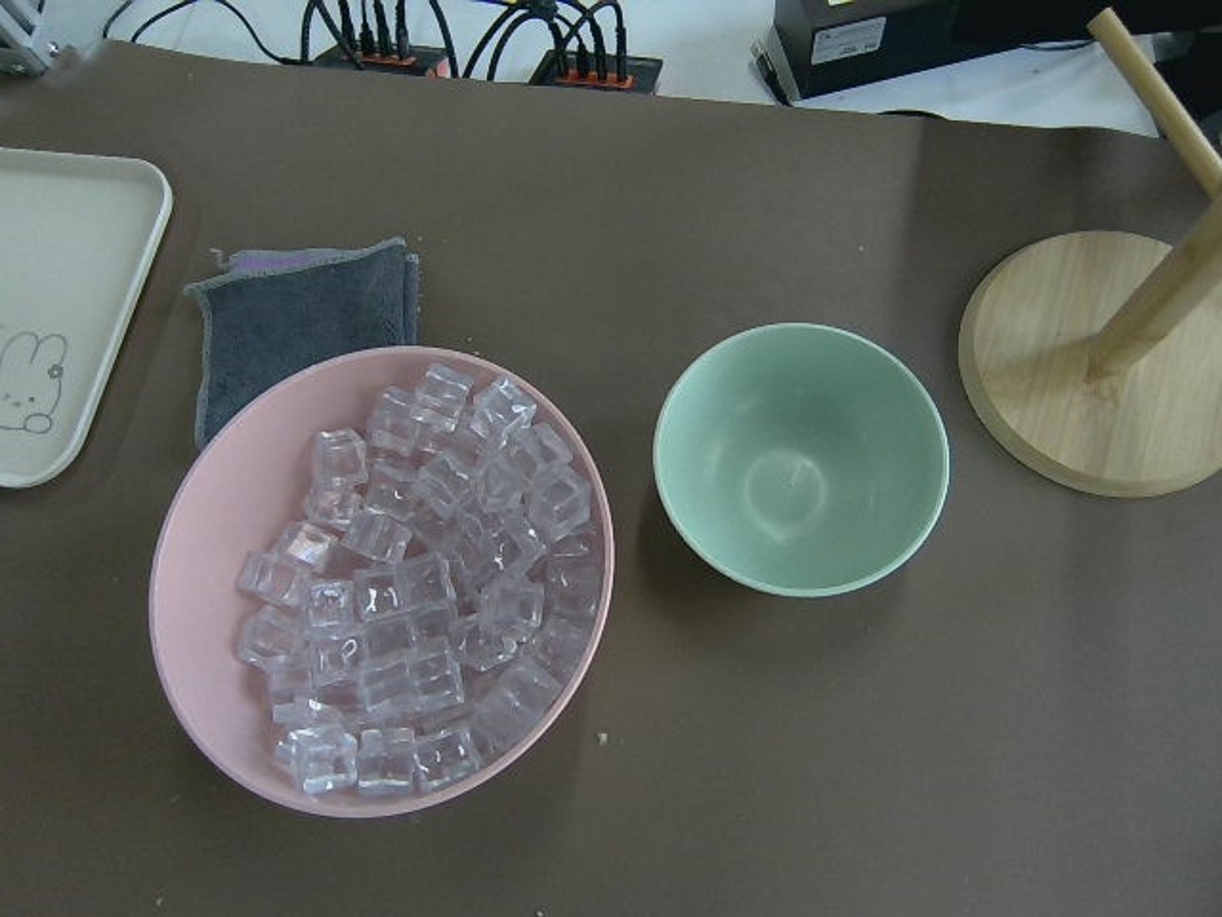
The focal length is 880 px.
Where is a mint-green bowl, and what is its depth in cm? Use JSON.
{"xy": [804, 453], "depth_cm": 45.5}
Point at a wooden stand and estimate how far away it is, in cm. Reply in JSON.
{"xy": [1093, 329], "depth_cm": 46.4}
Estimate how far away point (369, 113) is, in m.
0.573
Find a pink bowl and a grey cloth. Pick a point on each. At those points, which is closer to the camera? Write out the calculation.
Pink bowl: at (239, 495), depth ≈ 41.4 cm
Grey cloth: at (287, 310), depth ≈ 51.8 cm
Compare the depths: 41.4 < 51.8
Closer: pink bowl
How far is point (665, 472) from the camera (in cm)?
41.5
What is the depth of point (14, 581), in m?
0.486
